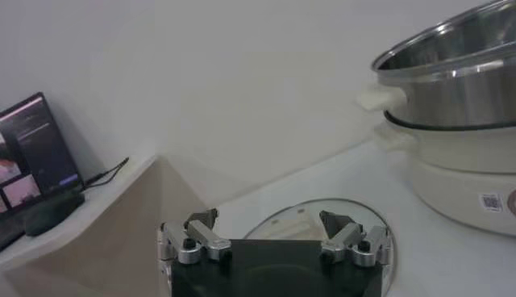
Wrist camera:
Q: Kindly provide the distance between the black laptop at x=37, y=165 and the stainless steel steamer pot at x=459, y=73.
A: 33.2 in.
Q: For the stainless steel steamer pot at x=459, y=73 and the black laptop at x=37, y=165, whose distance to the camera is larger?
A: The black laptop.
